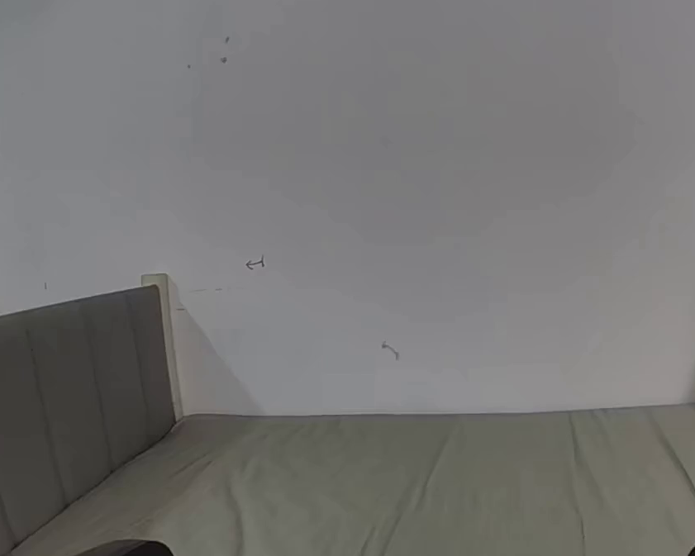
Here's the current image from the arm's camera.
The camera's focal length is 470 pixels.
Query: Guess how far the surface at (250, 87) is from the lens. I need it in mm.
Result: About 1136 mm.
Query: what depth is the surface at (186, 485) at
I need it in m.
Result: About 0.794 m.
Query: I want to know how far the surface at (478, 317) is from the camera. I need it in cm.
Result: About 108.9 cm.
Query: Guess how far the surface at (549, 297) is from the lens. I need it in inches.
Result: About 41.7 in.
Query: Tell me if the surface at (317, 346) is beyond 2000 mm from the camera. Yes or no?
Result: No.
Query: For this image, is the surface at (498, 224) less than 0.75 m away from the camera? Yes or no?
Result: No.
